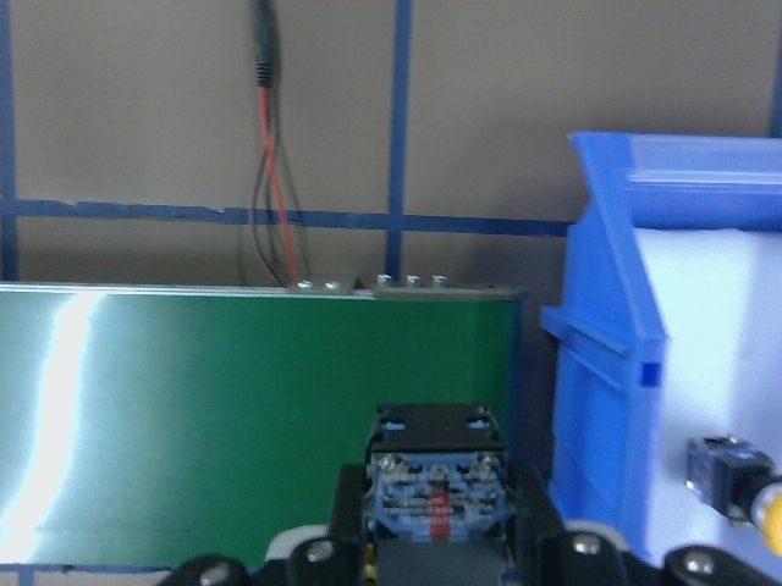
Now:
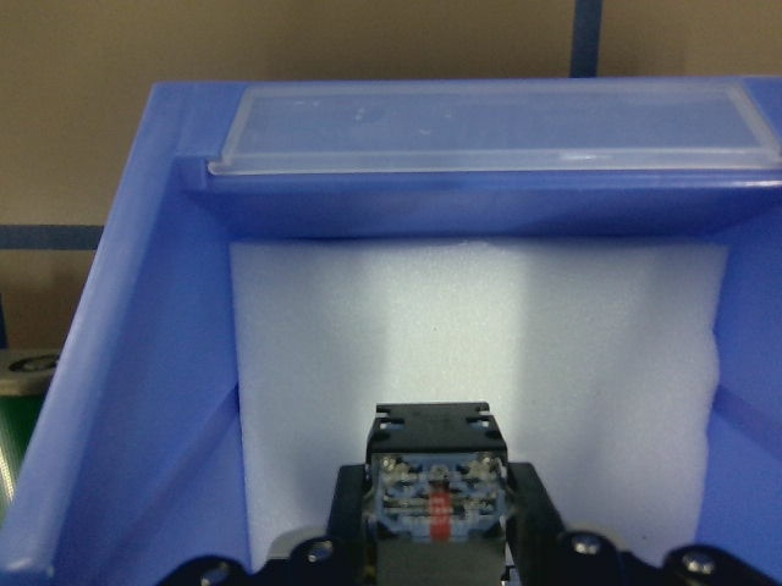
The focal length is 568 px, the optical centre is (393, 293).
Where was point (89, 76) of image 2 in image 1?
[481, 126]
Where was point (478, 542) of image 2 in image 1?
moved
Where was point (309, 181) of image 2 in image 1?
[681, 186]
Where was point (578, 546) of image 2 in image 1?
on the gripper
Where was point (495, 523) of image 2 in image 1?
moved
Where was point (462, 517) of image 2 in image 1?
moved
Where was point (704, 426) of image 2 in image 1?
out of view
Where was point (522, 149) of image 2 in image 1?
out of view
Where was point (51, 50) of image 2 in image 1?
[460, 109]
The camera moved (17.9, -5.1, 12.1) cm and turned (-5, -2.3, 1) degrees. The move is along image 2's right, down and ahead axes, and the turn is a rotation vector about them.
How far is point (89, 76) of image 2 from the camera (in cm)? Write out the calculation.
Match in image 1: (481, 126)
Lens distortion: small
Corrected for the turn = (481, 126) rotated by (5, 2.3, -1) degrees = (504, 67)
Parallax in x = 504 - 89 = 415 px
Pixels from centre = 504 - 393 = 111 px
Depth = (focal length * move right - pixels from centre * move ahead) / parallax = (568 * 17.9 - 111 * 12.1) / 415 = (10167.2 - 1343.1) / 415 = 8824.1 / 415 = 21.3 cm
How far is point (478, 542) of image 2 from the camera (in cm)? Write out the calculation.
Match in image 1: it moved, so can't triangulate
Depth ≈ 13.5 cm
